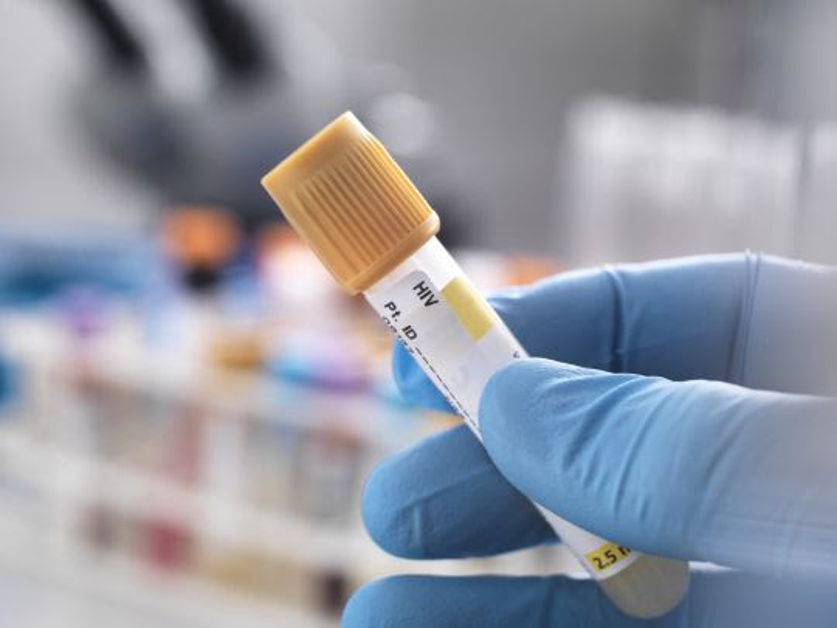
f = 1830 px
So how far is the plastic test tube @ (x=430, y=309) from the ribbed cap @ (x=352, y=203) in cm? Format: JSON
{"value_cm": 1.9}
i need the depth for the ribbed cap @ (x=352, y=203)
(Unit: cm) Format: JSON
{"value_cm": 25.6}
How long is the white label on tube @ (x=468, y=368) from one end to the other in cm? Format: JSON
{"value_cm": 5.2}
